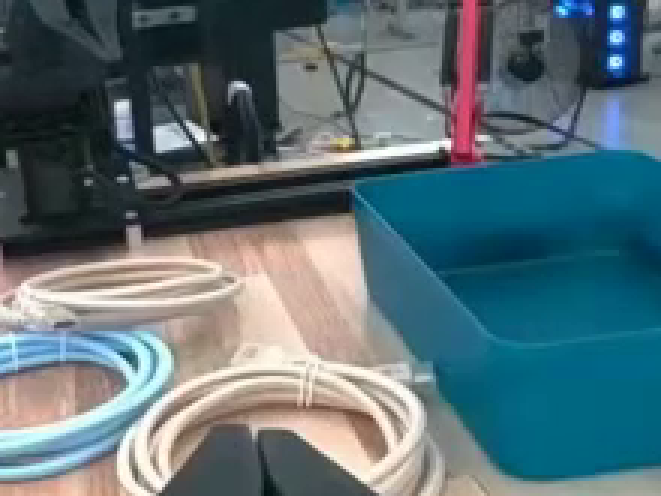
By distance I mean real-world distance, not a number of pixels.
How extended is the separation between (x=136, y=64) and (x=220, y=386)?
0.239m

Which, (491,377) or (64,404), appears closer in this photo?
(491,377)

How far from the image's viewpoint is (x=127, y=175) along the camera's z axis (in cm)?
79.9

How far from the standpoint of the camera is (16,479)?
0.431 metres

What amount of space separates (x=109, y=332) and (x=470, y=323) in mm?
214

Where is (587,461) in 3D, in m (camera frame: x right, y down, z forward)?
(0.105, 0.090, 0.426)

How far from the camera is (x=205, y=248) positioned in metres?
0.729

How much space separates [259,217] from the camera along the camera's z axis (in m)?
0.781

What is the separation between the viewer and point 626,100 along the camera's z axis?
4.934 metres

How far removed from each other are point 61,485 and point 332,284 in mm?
267

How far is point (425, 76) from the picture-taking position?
4.201 meters

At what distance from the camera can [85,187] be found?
2.459 feet

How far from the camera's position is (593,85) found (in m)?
4.890

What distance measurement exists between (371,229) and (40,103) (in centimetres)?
28.4

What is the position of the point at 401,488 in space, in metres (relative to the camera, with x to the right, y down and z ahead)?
(0.027, 0.098, 0.402)

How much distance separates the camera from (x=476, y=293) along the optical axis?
0.617 m

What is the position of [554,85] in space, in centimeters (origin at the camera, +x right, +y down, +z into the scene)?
(103.2, -76.3, 491.5)

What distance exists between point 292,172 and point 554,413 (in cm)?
47.4

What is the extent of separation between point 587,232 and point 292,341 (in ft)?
0.726
